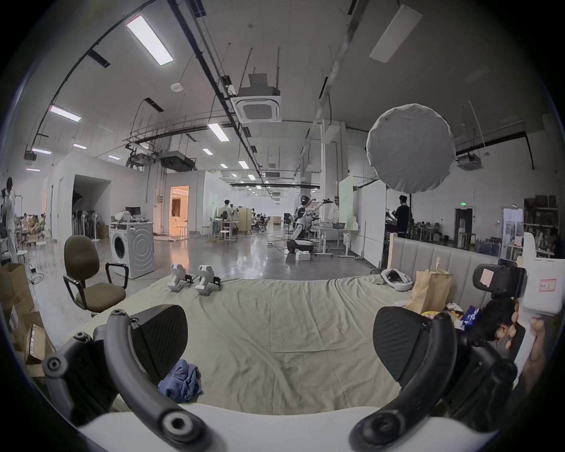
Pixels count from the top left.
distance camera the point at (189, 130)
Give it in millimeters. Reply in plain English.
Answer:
The camera sees the point at (189, 130) at a depth of 4177 mm.
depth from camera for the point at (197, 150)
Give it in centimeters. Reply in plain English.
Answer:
Looking through the camera, the point at (197, 150) is about 659.1 cm away.
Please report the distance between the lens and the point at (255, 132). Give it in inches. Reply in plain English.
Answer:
The point at (255, 132) appears at a camera distance of 272.5 in.
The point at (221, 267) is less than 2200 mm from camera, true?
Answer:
Nope.
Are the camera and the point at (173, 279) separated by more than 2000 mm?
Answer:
Nope.
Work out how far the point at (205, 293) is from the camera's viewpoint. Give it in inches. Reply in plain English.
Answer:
The point at (205, 293) lies at roughly 36.4 in from the camera.
